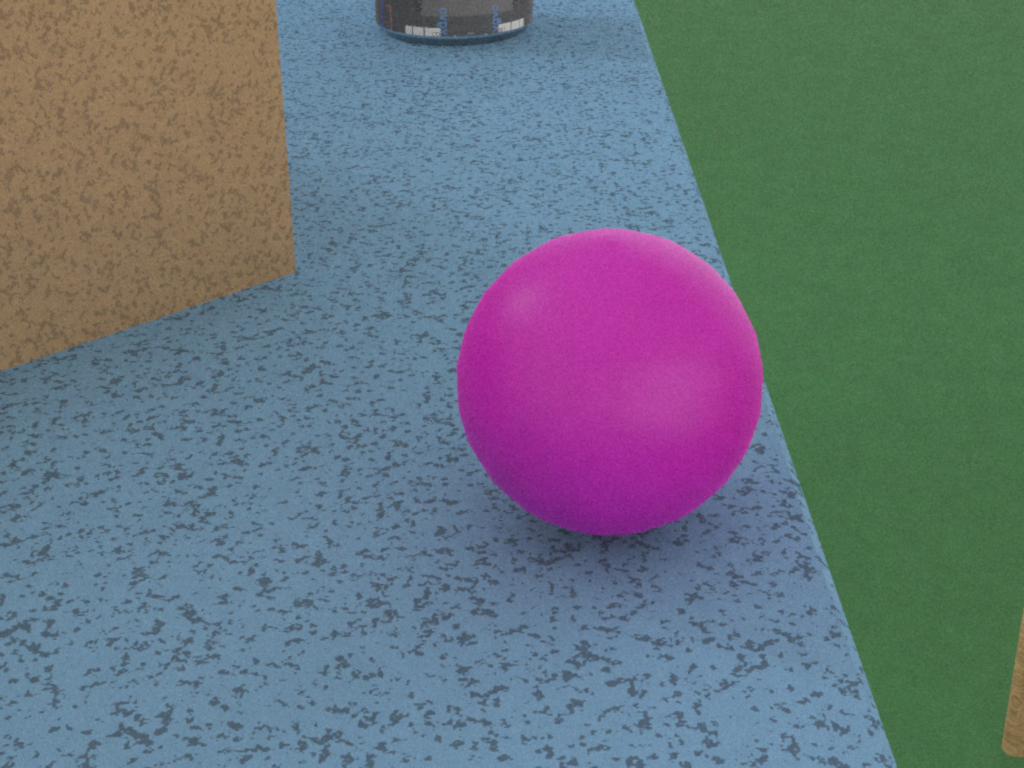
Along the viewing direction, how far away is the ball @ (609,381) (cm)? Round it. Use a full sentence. The z-distance from the camera to the ball @ (609,381) is 26cm.
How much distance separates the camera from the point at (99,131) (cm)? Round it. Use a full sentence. Measured from the camera, the point at (99,131) is 36cm away.
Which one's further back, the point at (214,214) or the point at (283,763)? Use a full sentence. Comparing the point at (214,214) with the point at (283,763), the object at greater depth is the point at (214,214).
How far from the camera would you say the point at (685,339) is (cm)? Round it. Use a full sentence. As far as I can tell, the point at (685,339) is 27cm from the camera.
